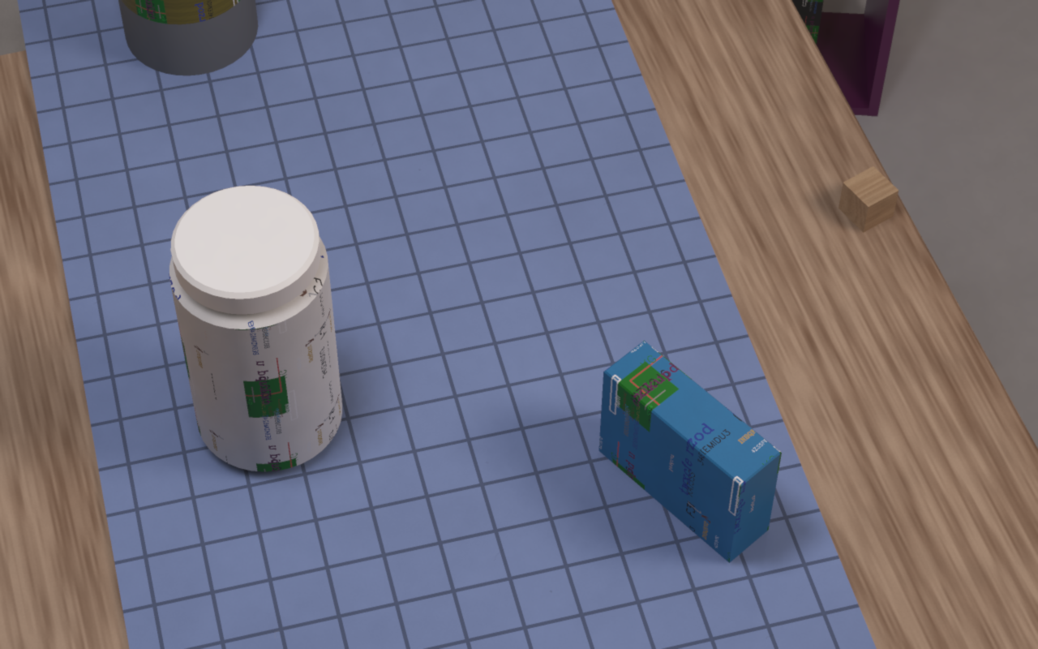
Query: How wide does the hand have to open to take the cube at (868, 199)?
Result: About 3.1 centimeters, judging by the image.
Query: Set the gripper width for the jar: how wide is it?
Result: Close to 7.0 centimeters.
Query: I want to know how far the cube at (868, 199) is from the jar at (257, 327).
Result: I get 35.8 centimeters.
Query: Which one's further back, the jar or the cube at (868, 199)?
Result: The cube is farther.
